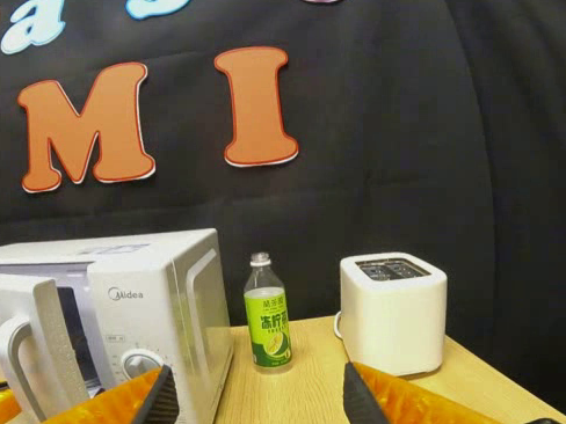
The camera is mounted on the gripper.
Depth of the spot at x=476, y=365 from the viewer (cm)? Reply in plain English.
Looking through the camera, the spot at x=476, y=365 is about 42.0 centimetres away.
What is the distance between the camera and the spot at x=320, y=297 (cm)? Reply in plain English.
The camera sees the spot at x=320, y=297 at a depth of 79.9 centimetres.
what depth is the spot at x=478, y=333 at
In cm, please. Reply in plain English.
The camera sees the spot at x=478, y=333 at a depth of 80.8 centimetres.
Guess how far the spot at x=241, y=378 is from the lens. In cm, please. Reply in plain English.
The image puts the spot at x=241, y=378 at a depth of 50.0 centimetres.
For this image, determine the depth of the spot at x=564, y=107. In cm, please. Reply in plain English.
Along the camera's viewing axis, the spot at x=564, y=107 is 56.4 centimetres out.
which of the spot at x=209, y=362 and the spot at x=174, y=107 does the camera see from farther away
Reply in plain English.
Of the spot at x=209, y=362 and the spot at x=174, y=107, the more distant from the viewpoint is the spot at x=174, y=107.
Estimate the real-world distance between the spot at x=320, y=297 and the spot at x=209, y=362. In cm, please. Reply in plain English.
In the real scene, the spot at x=320, y=297 and the spot at x=209, y=362 are separated by 43.7 centimetres, point to point.
